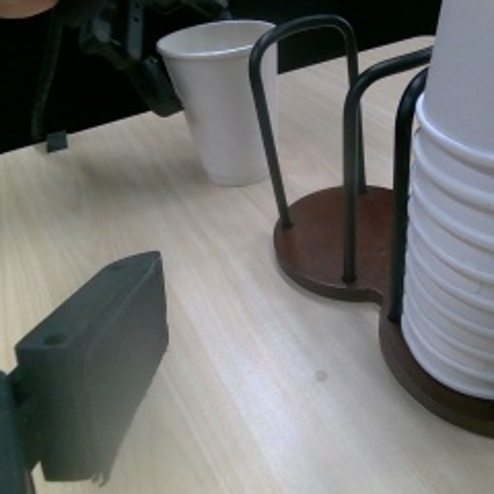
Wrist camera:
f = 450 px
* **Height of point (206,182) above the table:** 0.0 centimetres
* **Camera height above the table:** 19.0 centimetres
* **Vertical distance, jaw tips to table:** 11.3 centimetres
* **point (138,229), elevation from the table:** 0.0 centimetres
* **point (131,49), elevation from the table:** 11.5 centimetres
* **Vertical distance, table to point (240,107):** 6.7 centimetres
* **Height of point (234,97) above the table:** 7.5 centimetres
